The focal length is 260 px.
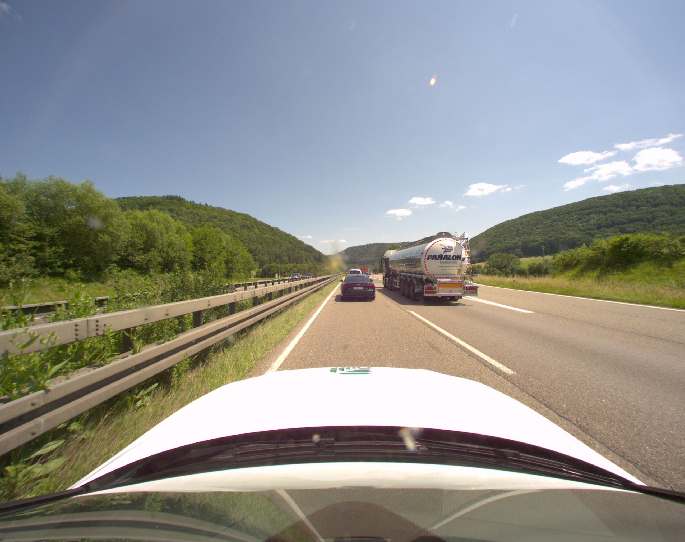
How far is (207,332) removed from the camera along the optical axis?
3931 mm

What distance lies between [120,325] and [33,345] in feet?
2.33

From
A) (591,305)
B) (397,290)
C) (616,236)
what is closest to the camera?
(591,305)

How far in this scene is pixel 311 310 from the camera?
1018 centimetres

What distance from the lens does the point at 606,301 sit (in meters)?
12.4

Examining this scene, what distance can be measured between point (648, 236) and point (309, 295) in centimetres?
3464

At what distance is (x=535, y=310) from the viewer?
9623 millimetres

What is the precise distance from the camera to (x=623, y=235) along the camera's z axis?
88.5 ft

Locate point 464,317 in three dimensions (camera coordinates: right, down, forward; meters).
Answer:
(3.86, 1.55, 8.42)

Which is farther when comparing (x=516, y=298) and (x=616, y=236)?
(x=616, y=236)

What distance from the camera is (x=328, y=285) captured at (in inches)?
932

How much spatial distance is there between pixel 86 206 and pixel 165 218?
14.9m

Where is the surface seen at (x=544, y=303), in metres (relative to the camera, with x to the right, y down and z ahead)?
(8.99, 1.54, 11.66)

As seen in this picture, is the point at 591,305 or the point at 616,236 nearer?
the point at 591,305

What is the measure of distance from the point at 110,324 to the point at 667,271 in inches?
1410

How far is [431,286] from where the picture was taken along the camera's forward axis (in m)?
11.1

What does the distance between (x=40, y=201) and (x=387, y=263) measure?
30.9 meters

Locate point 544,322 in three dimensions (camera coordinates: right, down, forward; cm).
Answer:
(570, 152, 740)

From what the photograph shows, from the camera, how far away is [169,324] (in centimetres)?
383

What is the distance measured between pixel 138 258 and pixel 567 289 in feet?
142

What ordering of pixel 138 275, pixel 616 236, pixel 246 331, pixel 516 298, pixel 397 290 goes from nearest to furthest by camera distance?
pixel 246 331
pixel 516 298
pixel 397 290
pixel 616 236
pixel 138 275

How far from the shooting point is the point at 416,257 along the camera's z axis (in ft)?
43.3

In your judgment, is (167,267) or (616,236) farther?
(167,267)
